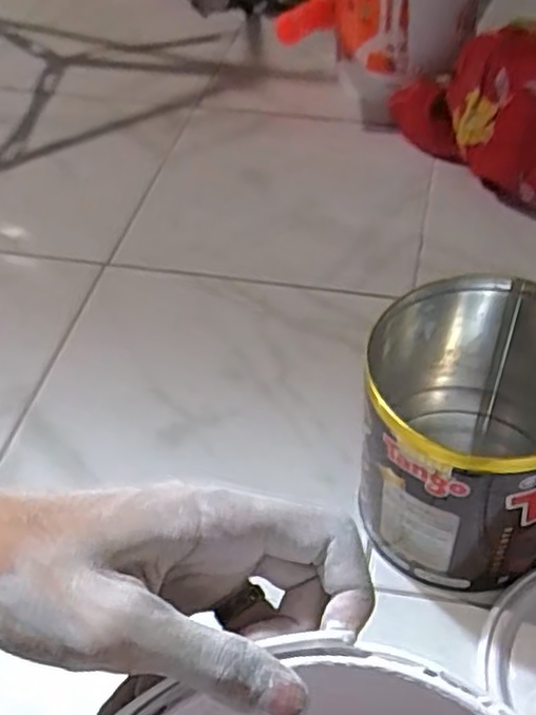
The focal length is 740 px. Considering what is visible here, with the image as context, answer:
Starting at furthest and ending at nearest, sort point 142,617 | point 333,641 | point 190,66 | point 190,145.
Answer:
1. point 190,66
2. point 190,145
3. point 333,641
4. point 142,617

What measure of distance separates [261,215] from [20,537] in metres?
0.64

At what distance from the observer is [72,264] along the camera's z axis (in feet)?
2.50

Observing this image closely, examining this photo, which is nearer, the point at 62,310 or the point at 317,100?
the point at 62,310

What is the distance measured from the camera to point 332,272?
0.72 metres

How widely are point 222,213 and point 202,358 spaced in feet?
0.73

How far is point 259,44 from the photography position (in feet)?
3.52

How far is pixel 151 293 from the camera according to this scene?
72.5 centimetres

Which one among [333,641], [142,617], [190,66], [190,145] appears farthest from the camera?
[190,66]

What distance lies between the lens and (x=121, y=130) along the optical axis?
3.087 feet

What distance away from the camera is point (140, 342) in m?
0.68

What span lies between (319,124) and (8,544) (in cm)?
79.4

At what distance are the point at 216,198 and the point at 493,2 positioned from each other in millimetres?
798

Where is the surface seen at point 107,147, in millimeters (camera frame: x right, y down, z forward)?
(-184, -240, 923)

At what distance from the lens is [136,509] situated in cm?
22.9

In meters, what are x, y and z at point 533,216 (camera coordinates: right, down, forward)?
(0.280, -0.146, 0.779)

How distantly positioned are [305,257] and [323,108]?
0.996ft

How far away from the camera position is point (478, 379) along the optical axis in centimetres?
54.2

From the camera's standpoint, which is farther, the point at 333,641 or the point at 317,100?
the point at 317,100

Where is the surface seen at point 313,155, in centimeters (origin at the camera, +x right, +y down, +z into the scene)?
(5.6, -22.9, 88.8)

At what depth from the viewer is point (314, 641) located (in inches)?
9.03

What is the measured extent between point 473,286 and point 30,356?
0.40 m

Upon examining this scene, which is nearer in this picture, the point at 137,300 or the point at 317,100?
the point at 137,300
